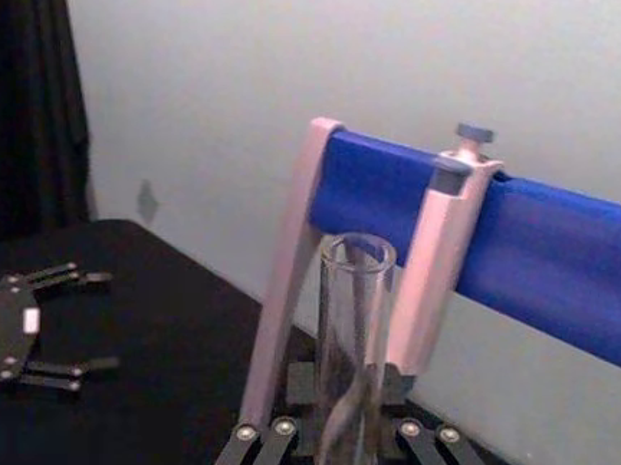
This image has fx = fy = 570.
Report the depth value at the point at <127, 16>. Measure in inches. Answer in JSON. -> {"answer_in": 29.8}
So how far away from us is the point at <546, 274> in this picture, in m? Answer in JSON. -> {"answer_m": 0.272}
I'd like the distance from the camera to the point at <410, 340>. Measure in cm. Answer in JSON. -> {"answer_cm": 29.9}
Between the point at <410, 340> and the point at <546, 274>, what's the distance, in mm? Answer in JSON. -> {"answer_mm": 76}
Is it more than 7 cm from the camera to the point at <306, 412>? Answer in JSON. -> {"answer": true}
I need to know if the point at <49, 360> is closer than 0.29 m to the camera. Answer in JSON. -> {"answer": false}
